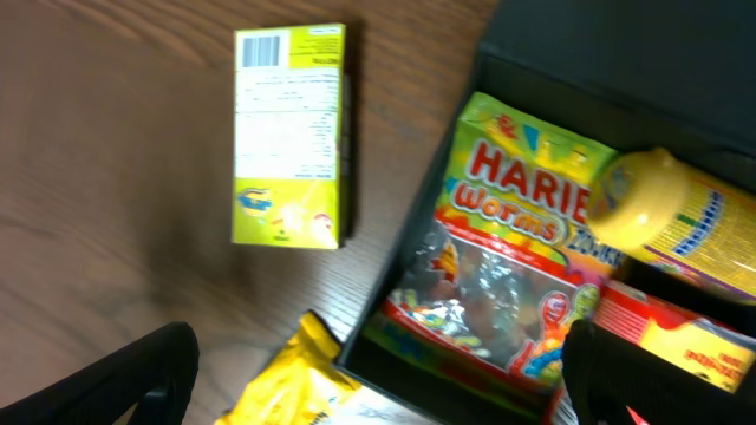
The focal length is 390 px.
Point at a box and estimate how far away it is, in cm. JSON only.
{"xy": [289, 58], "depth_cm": 24.7}
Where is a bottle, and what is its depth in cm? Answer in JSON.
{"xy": [670, 216], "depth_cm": 18.4}
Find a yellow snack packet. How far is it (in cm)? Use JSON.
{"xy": [292, 396], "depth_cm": 26.4}
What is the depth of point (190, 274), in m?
0.306
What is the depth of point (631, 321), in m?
0.199
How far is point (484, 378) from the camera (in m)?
0.235
